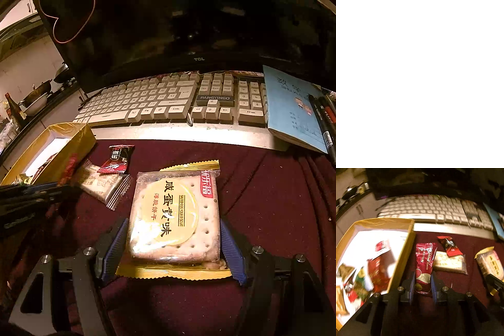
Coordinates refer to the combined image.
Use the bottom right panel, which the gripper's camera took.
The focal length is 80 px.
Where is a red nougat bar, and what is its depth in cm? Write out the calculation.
Location: (424, 266)
Opposite edges: (421, 294), (427, 242)
Span in pixels = sqrt((427 - 421)**2 + (294 - 242)**2) = 52 px
Physical span ~ 8.2 cm
Depth = focal length * physical span / span in pixels = 80 * 8.2 / 52 = 12.6 cm
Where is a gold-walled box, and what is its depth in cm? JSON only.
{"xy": [401, 258], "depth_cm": 12.5}
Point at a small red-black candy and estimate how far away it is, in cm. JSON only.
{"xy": [449, 246], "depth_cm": 16.1}
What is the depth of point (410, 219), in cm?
16.6
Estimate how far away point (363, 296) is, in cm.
9.7
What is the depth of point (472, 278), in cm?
13.2
